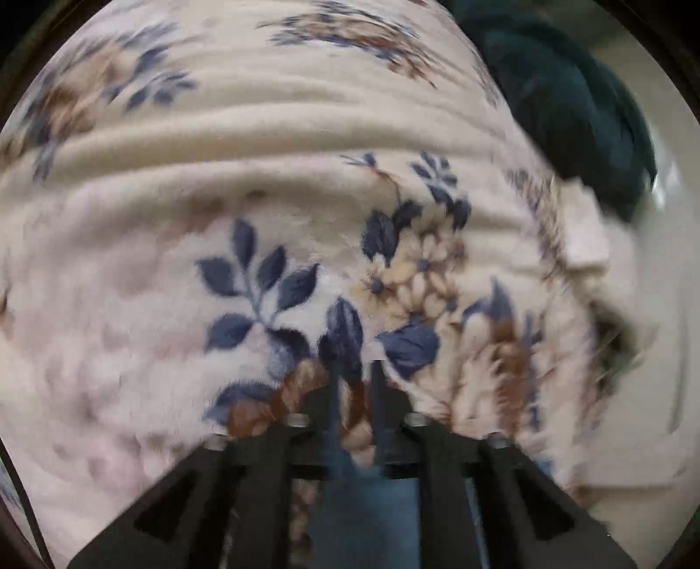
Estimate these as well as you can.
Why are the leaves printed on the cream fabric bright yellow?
They're dark blue, not yellow.

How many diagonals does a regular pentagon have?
A regular pentagon has five diagonals.

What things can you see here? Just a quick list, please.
Floral blanket, dark teal bundle, black gripper

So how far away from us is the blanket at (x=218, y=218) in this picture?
Roughly 5.1 in

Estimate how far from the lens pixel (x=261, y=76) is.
Roughly 6.1 in

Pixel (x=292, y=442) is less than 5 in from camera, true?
Yes

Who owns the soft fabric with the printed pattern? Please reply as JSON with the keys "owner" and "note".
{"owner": null, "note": "The photo can't show who owns it."}

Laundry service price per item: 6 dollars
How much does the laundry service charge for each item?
The laundry service charges 6 dollars per item.

